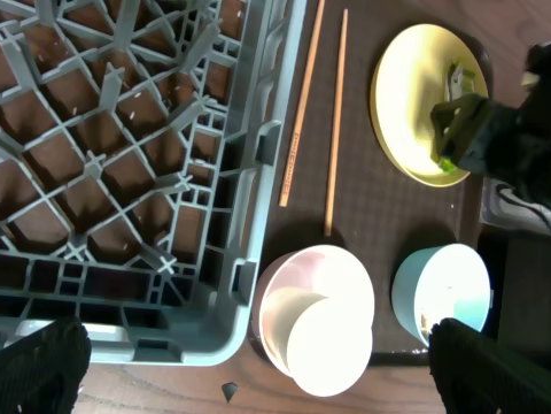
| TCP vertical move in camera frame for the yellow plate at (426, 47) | up |
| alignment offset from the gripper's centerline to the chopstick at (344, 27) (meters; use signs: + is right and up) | +0.095, +0.071 |
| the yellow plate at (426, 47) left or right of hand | right |
